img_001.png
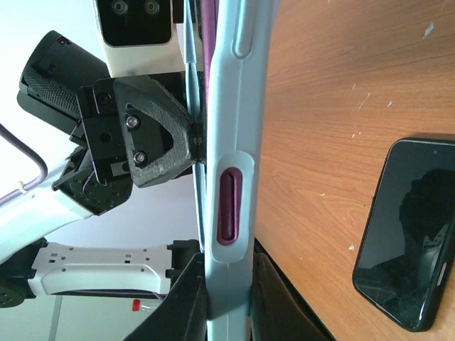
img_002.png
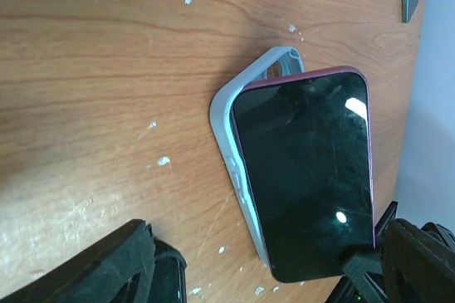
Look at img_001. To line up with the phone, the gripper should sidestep right.
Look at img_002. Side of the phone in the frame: right.
